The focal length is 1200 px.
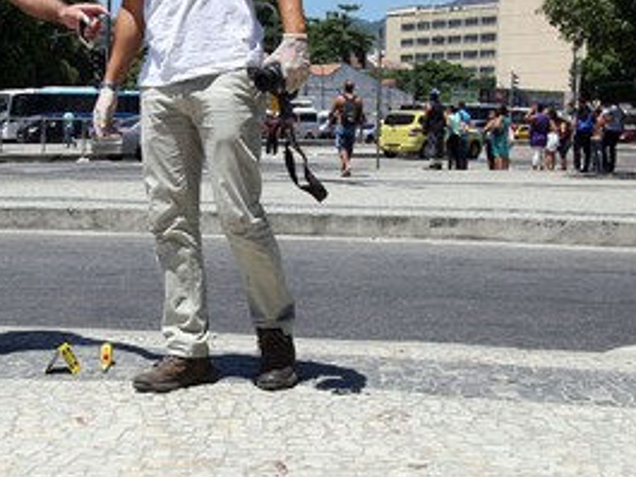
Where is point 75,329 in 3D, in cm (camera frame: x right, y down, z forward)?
(-110, 41, 539)

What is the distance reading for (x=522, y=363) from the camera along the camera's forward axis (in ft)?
15.2

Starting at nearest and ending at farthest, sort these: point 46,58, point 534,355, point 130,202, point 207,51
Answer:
point 207,51 < point 534,355 < point 130,202 < point 46,58

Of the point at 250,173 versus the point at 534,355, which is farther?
the point at 534,355

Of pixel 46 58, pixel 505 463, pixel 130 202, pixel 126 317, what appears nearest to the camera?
pixel 505 463

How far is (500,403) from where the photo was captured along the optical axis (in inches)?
154

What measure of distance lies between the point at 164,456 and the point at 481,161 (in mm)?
34585

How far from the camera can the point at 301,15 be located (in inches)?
150

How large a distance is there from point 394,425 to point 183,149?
1.18 meters

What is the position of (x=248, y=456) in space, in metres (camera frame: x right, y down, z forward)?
(-0.19, 0.60, 3.25)

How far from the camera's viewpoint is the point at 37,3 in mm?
4317

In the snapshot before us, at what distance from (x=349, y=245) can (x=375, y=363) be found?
5.11m

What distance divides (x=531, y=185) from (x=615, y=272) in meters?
10.8

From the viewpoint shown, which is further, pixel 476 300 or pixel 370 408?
pixel 476 300

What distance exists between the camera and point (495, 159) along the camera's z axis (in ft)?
96.7

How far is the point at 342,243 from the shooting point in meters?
9.81

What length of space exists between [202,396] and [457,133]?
2605 centimetres

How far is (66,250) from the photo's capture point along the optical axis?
29.4ft

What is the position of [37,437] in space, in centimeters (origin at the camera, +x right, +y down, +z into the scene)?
(-81, 58, 340)

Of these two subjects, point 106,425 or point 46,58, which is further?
point 46,58

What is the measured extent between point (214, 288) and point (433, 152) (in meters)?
26.7

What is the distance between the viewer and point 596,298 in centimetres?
710

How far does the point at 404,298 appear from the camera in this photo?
6968 millimetres
